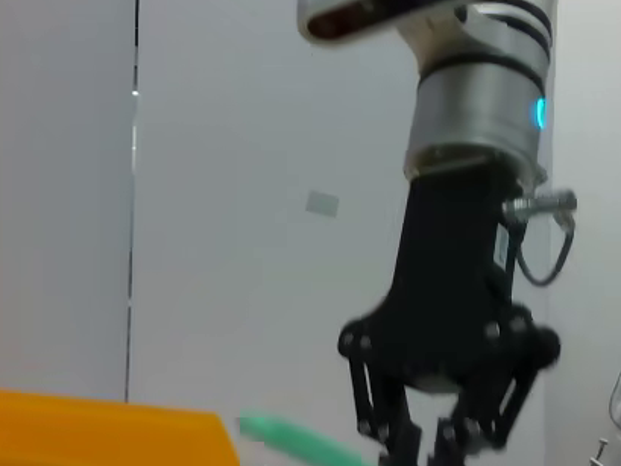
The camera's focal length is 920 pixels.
**Question:** Check: the spot at pixel <278, 132> nearer than 40 cm to camera?
**Answer:** no

**Question:** what depth is the spot at pixel <571, 346> at
**Answer:** approx. 247.5 cm

**Question:** I want to know how far the spot at pixel <184, 23> is from the camera.
**Answer:** approx. 90.4 cm

**Question:** What's the depth of the spot at pixel <164, 72> in this frame?
**Answer:** approx. 90.8 cm

**Question:** Tell me how far into the scene the spot at pixel <281, 302> sits, measured from the camera.
**Answer:** approx. 87.4 cm

